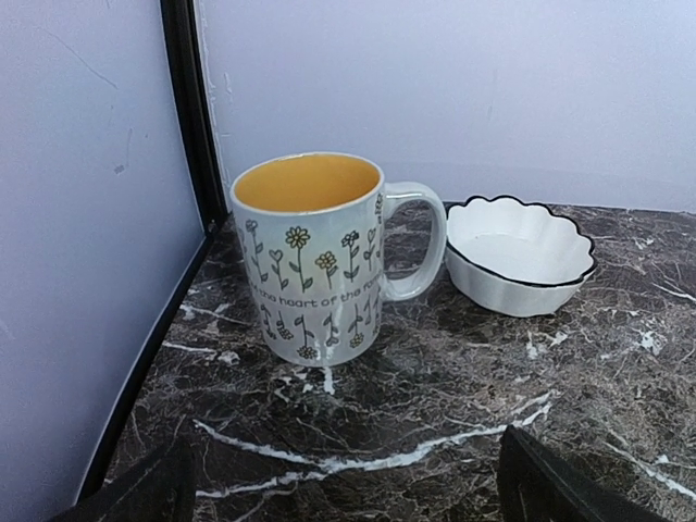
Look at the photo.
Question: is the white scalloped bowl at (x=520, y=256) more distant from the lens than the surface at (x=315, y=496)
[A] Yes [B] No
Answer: A

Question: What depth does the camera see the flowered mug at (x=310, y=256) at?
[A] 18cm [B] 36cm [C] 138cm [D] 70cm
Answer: A

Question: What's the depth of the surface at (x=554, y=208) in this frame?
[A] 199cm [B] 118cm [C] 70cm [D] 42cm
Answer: D

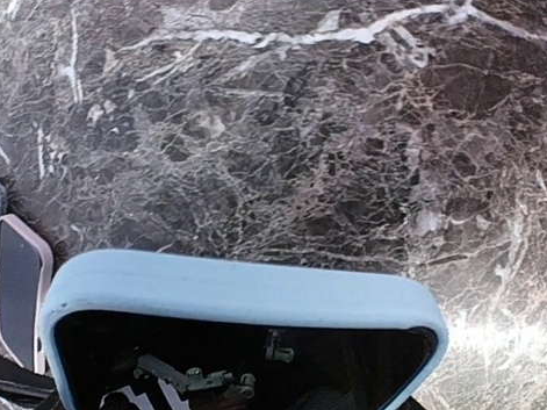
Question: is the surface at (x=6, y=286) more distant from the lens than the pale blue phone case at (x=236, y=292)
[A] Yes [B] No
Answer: A

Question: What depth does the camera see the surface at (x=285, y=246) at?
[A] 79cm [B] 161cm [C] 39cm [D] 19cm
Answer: D

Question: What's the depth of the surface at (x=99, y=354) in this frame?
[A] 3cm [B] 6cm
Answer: B

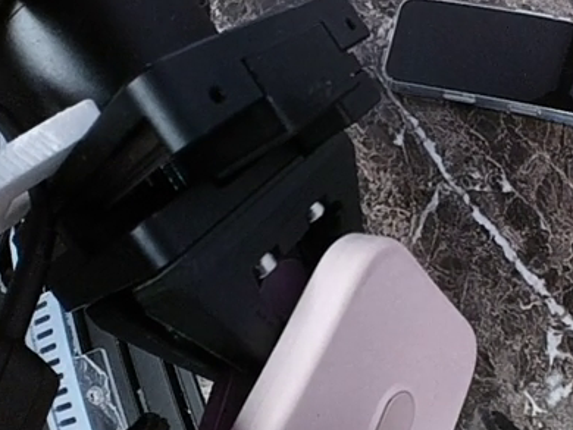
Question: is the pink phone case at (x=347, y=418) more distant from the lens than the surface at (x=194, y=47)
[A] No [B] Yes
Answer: B

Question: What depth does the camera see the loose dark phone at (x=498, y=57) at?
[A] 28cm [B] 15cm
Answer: A

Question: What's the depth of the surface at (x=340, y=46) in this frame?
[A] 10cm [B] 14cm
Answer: A

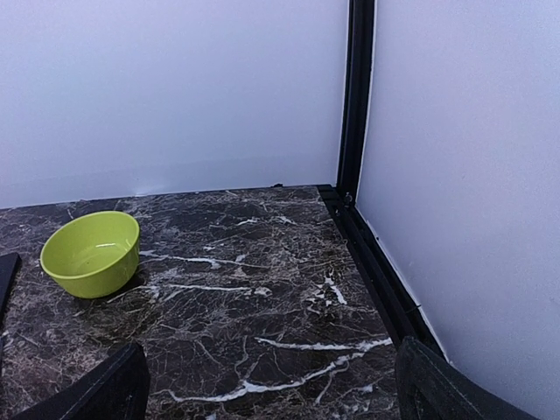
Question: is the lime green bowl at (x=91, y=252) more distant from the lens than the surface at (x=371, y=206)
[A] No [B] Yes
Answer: A

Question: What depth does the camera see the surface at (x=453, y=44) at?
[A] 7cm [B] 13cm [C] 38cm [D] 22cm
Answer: D

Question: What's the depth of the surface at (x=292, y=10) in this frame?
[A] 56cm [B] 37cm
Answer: B

